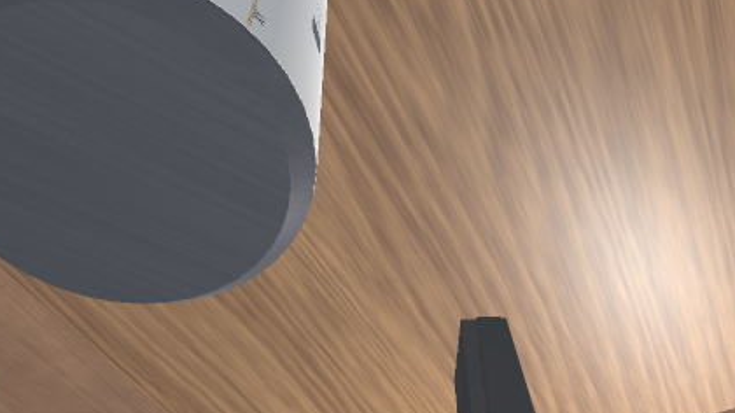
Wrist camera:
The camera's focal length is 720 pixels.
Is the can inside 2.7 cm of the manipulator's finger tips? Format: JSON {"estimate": false}
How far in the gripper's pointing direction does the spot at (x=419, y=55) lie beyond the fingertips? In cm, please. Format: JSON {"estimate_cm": 15.5}
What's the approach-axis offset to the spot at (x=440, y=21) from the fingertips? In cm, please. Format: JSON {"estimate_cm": 15.6}
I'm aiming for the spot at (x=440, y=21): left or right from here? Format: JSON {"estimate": "right"}
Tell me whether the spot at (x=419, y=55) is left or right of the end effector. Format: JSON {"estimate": "right"}
